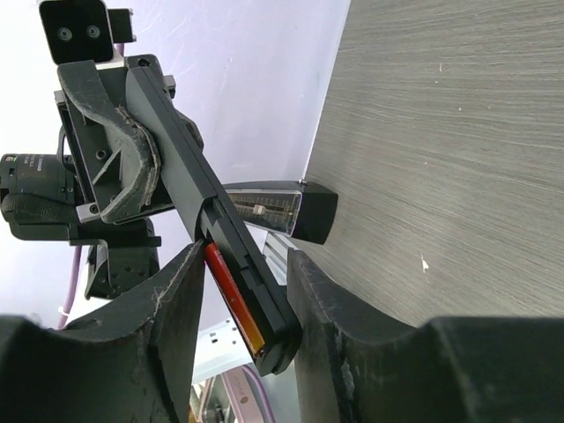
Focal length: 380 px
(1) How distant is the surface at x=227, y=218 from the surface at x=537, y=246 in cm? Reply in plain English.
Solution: The 3D distance between the surface at x=537, y=246 and the surface at x=227, y=218 comes to 35.3 centimeters.
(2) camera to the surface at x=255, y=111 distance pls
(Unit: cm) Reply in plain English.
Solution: From where the picture was taken, the surface at x=255, y=111 is about 72.8 centimeters away.
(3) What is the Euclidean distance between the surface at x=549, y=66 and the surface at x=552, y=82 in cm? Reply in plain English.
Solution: The real-world distance between the surface at x=549, y=66 and the surface at x=552, y=82 is approximately 1.7 centimeters.
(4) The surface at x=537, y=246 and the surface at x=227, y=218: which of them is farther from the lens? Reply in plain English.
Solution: Comparing the surface at x=227, y=218 and the surface at x=537, y=246, the more distant object is the surface at x=537, y=246.
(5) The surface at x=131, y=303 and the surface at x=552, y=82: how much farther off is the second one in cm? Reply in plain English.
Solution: The additional distance from the camera to the surface at x=552, y=82, beyond the surface at x=131, y=303, is 28.9 centimeters.
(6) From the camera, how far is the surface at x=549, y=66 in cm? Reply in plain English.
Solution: The camera is separated from the surface at x=549, y=66 by 37.8 centimeters.
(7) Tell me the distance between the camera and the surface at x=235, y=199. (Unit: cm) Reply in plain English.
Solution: The distance between the lens and the surface at x=235, y=199 is 59.2 centimeters.
